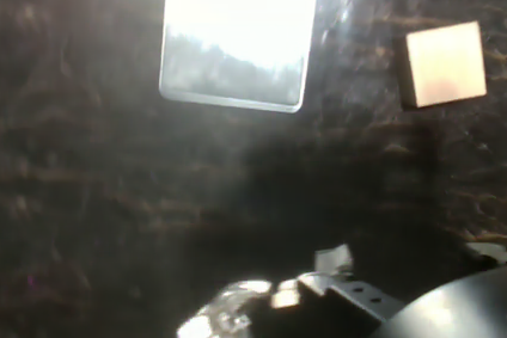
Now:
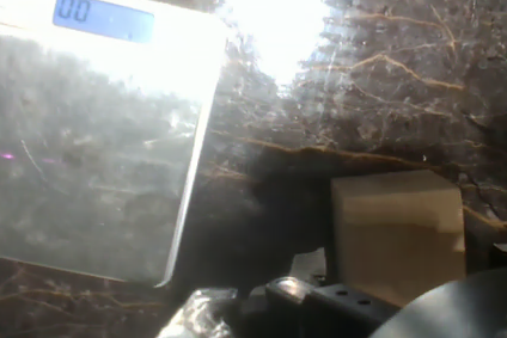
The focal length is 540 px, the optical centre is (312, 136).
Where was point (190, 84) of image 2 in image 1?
out of view
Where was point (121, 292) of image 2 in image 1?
[270, 118]
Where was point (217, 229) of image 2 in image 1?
[326, 75]
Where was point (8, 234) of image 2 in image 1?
[206, 82]
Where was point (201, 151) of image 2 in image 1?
[313, 24]
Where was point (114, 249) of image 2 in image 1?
[268, 87]
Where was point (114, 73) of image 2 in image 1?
out of view
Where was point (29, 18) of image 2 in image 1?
out of view
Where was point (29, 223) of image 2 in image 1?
[217, 75]
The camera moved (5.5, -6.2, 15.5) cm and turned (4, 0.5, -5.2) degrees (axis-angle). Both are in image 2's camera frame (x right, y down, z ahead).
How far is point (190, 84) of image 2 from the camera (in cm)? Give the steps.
Same point in image 1: out of view, so can't triangulate
Depth by eye ≈ 24.6 cm
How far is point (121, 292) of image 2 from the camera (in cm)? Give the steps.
Same point in image 1: (270, 118)
Lens distortion: small
Without the rotation = (270, 118) rotated by (-4, -0.5, 5.2) degrees = (265, 152)
Disparity in x = 265 - 121 = 144 px
Pixels from centre = 265 - 312 = -47 px
Depth = (focal length · move right - pixels from centre · move ahead) / disparity = (540 · 5.5 - (-47) · 15.5) / 144 = (2970 - (-728.5)) / 144 = 3698.5 / 144 = 25.7 cm
